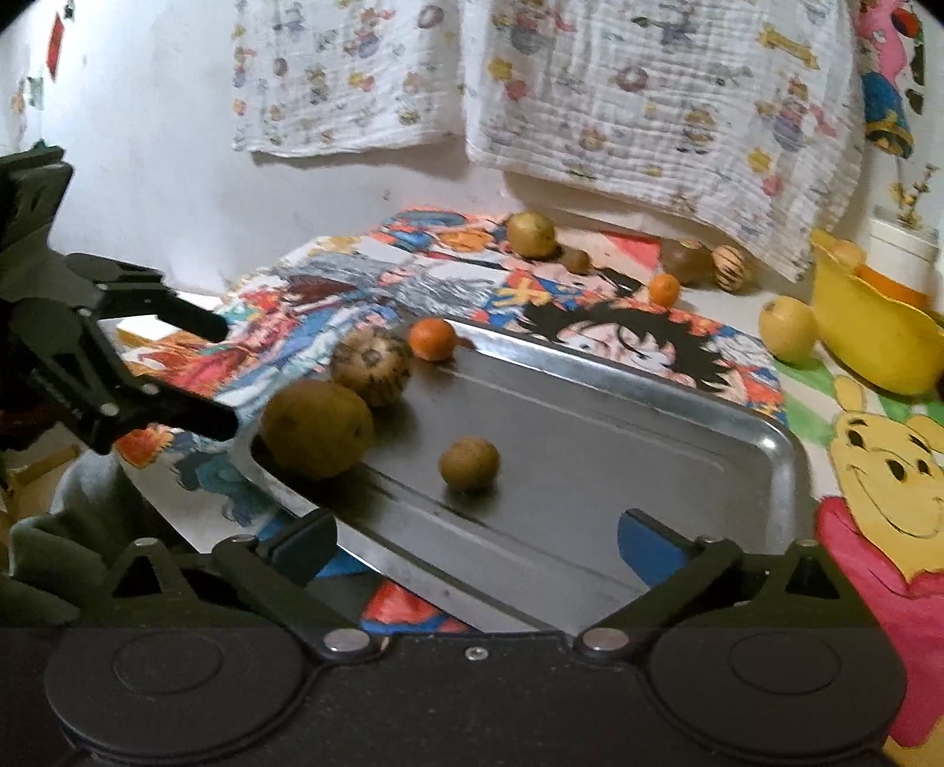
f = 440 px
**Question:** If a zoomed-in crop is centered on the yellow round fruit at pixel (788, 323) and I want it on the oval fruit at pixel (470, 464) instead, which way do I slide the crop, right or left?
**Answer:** left

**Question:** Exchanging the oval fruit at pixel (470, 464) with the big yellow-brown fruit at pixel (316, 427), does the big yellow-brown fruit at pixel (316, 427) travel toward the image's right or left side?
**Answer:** right

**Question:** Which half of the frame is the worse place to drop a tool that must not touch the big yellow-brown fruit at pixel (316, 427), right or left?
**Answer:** left

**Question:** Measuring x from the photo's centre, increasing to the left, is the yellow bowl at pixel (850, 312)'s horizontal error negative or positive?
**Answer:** negative

